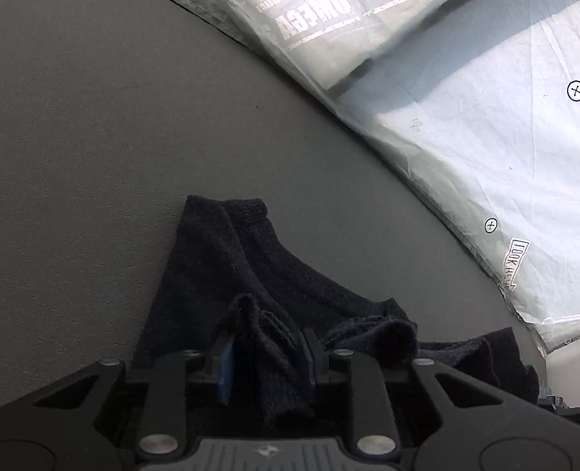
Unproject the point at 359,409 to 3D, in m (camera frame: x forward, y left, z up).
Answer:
(0.071, -0.015, -0.037)

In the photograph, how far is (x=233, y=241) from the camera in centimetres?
23.4

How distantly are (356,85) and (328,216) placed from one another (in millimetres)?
175

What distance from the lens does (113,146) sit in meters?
0.23

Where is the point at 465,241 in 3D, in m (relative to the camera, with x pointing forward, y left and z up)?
(0.577, -0.300, -0.007)

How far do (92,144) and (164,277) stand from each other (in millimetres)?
108

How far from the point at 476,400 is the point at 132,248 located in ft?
0.68

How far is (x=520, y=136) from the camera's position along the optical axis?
0.41 m

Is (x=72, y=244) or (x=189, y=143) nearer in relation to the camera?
(x=72, y=244)

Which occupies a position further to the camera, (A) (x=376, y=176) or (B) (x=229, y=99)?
(A) (x=376, y=176)

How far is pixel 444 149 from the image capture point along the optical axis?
0.47m

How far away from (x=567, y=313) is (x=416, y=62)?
0.70 metres

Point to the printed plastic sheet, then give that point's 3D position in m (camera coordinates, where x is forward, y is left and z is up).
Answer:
(440, 55), at (0.355, -0.172, 0.204)

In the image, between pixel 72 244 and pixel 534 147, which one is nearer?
pixel 72 244

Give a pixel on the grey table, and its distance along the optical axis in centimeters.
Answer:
(46,139), 20.0 centimeters

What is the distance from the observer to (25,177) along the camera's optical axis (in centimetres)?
18.3

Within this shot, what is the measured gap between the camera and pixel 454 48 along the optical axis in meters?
0.34

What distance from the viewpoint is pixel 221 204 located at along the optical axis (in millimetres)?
250

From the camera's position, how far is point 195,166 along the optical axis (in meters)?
0.28
